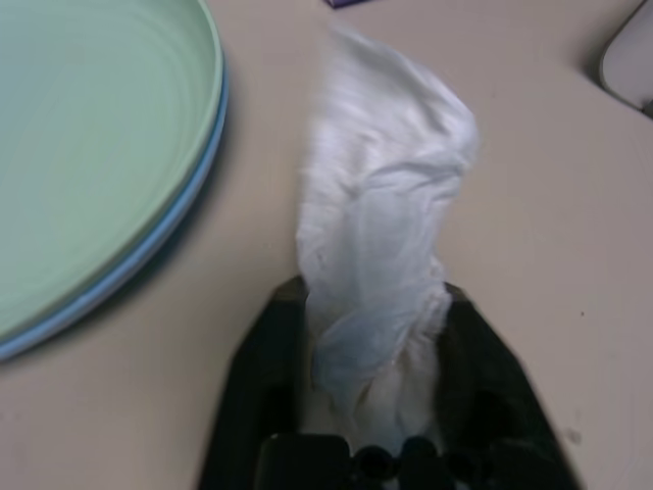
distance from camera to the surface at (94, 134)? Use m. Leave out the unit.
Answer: 0.153
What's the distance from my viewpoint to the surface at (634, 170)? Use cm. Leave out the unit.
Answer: 14.9
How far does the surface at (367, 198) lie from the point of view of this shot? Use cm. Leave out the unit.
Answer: 11.6
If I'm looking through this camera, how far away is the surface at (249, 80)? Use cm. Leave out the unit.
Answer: 17.2
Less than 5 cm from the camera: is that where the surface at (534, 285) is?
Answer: No
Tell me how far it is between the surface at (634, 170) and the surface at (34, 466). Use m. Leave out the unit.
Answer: 0.219
